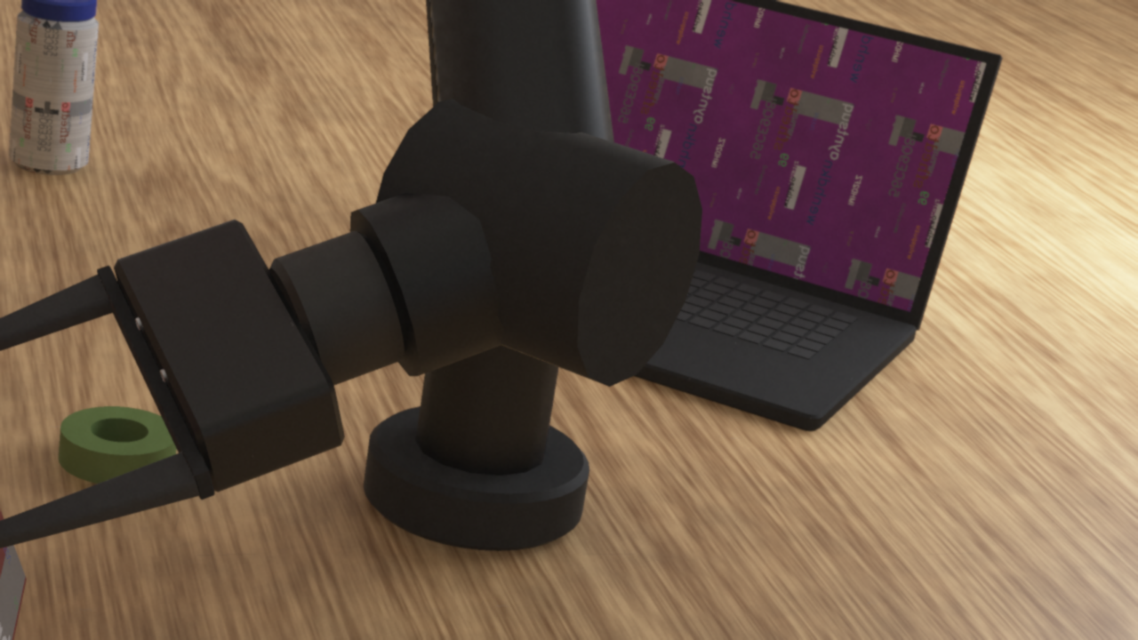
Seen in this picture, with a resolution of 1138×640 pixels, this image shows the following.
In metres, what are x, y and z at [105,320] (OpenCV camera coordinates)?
(-0.302, 0.000, 1.392)

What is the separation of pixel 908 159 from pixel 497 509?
1.887 feet

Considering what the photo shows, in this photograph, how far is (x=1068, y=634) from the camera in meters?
1.180

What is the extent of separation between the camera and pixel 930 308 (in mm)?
1666

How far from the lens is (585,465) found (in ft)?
3.972

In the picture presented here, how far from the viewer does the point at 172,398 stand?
83.5 centimetres

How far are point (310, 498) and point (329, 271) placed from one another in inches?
14.45

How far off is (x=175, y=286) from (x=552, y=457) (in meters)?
0.388

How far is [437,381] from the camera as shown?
3.845ft

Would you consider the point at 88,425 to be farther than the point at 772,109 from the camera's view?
No

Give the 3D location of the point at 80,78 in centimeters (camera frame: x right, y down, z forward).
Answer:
(-37.2, -18.4, 162.5)

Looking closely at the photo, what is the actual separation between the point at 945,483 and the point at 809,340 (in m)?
0.202

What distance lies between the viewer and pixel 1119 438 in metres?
1.468

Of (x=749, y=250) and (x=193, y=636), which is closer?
(x=193, y=636)

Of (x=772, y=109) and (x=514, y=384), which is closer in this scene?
(x=514, y=384)

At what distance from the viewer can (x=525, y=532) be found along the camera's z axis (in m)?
1.167

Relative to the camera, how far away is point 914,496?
4.344 ft
